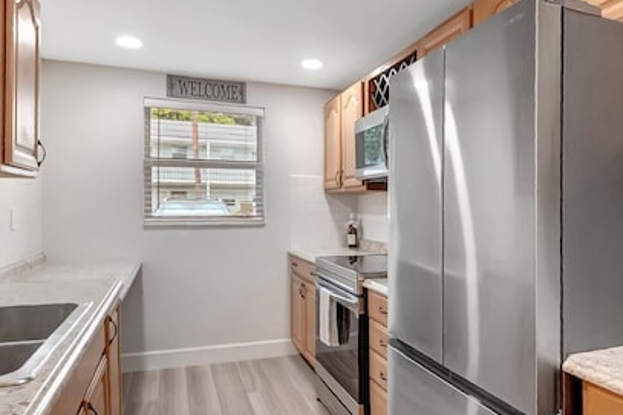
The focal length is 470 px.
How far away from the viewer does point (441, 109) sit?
1.58 metres

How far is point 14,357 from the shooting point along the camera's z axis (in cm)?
142

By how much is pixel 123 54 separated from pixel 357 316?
2.41 meters

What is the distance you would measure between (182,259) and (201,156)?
2.76 feet

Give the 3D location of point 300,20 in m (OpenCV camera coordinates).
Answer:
(-0.05, -1.04, 2.61)

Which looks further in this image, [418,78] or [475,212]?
[418,78]

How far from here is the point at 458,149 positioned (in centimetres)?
149

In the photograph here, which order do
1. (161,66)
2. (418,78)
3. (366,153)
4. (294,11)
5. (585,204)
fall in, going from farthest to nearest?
(161,66)
(366,153)
(294,11)
(418,78)
(585,204)

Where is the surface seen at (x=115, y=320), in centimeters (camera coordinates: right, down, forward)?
(-92, 54, 242)

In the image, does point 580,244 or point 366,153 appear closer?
point 580,244

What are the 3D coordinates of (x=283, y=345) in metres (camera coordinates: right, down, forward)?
(-0.21, 1.16, 4.11)

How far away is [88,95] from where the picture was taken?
371cm

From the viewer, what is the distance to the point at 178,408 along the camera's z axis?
315 centimetres

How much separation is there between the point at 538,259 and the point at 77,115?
3516 mm

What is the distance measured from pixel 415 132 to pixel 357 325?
3.91 ft

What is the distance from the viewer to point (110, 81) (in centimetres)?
375

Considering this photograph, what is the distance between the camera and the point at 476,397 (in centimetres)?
144

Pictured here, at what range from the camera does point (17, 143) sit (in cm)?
185

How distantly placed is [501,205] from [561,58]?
0.43 metres

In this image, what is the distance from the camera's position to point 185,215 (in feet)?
13.0

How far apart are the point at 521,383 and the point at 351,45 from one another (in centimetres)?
234

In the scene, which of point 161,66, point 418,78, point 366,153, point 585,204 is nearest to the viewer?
point 585,204
